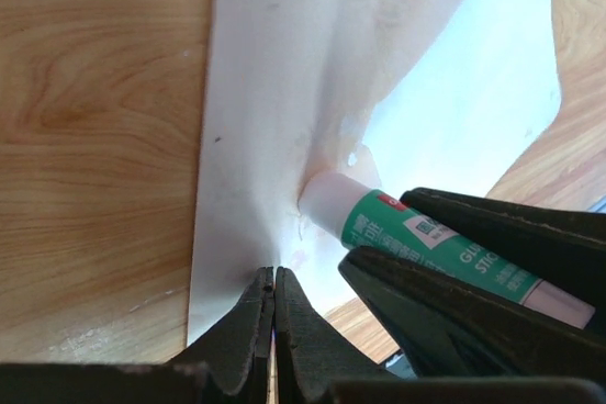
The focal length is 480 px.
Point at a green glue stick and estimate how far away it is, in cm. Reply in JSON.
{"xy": [354, 211], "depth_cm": 12.9}
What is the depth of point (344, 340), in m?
0.09
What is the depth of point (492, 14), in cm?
17.0
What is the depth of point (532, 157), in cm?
27.8
